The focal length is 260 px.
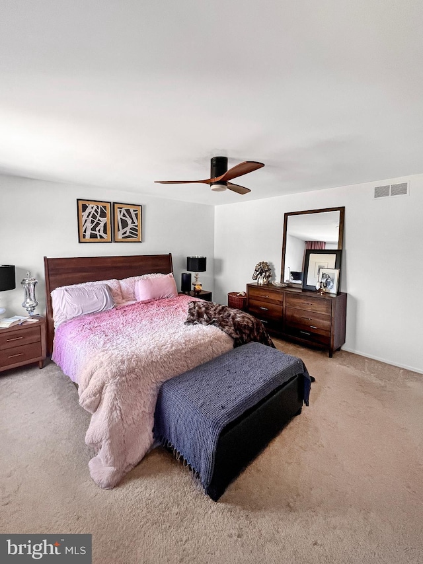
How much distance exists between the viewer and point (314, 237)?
398 centimetres

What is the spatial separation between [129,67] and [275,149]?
142 centimetres

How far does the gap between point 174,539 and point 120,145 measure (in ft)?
8.83

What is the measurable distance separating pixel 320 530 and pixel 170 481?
0.91 metres

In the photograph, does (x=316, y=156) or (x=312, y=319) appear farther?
(x=312, y=319)

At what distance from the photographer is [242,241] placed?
504 centimetres

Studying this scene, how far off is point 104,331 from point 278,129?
2.36 metres

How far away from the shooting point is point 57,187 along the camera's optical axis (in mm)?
3533

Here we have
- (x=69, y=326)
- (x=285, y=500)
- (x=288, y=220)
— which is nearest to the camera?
(x=285, y=500)

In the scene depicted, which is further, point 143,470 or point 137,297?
point 137,297

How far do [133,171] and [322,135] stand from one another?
201 cm

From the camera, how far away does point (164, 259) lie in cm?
463

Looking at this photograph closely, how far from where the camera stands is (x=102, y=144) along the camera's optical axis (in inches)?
86.5

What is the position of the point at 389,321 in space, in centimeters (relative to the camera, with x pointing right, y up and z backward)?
(228, -51, -334)

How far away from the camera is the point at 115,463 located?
1687mm

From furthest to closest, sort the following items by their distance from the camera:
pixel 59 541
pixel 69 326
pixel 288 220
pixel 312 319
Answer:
pixel 288 220 → pixel 312 319 → pixel 69 326 → pixel 59 541

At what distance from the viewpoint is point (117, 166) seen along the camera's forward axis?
2.83m

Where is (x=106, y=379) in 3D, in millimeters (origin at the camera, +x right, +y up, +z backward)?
(-731, -683, -1826)

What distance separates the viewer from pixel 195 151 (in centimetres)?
232

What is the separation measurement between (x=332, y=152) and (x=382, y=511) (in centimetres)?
260

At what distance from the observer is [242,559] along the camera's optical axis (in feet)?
4.21

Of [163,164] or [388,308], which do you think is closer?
[163,164]

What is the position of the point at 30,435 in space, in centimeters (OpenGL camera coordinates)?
(-143, -122, -208)
